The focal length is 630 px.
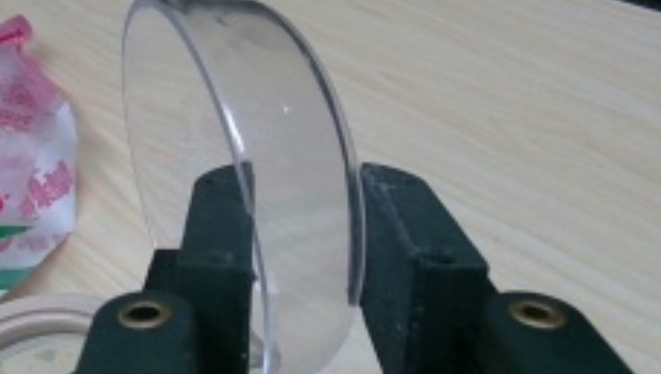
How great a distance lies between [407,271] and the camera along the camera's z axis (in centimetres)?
8.1

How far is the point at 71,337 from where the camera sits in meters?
0.166

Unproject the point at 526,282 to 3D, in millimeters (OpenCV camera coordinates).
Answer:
(83, 41, 285)

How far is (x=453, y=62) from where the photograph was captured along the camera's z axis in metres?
0.401

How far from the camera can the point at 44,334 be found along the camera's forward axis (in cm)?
16.4

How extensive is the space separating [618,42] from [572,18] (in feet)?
0.114

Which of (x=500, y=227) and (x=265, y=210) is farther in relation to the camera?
(x=500, y=227)

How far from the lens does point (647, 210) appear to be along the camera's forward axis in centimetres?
31.6

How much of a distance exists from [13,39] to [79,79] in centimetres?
5.3

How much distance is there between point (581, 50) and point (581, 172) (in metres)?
0.113

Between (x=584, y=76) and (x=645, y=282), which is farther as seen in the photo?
(x=584, y=76)

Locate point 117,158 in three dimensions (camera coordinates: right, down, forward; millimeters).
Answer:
(-119, -16, 338)

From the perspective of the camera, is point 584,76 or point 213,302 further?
point 584,76

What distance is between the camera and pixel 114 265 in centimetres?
28.6

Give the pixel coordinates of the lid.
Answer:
(262,178)

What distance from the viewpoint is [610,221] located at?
1.021 feet

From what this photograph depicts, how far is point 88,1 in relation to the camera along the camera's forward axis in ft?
1.512
